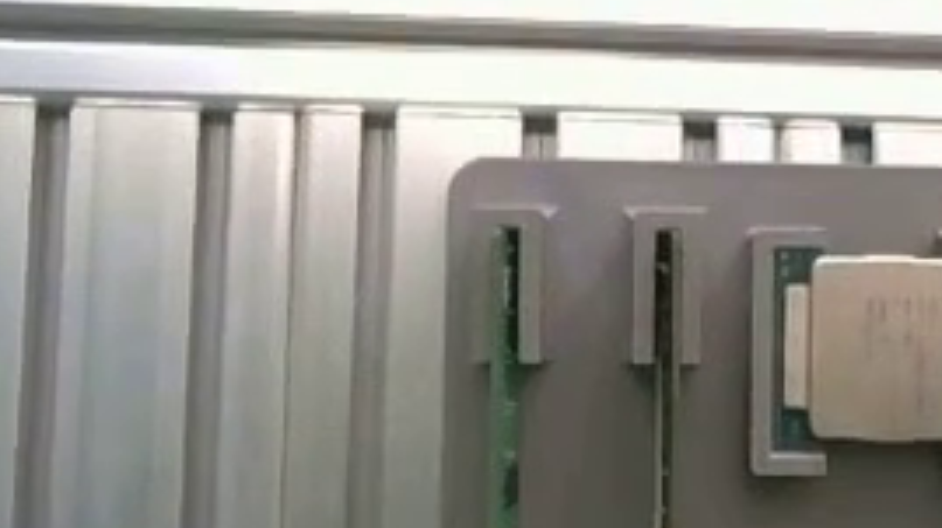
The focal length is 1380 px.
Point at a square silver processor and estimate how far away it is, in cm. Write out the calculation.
Pixel: (884, 361)
Opposite edges: (887, 257), (887, 442)
Size in pixels = 442 - 257 = 185 px
Physical size ≈ 4.4 cm
Depth = focal length * physical size / size in pixels = 1380 * 4.4 / 185 = 32.8 cm
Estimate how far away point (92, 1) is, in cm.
33.8
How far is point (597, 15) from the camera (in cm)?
34.8
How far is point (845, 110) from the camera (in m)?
0.350
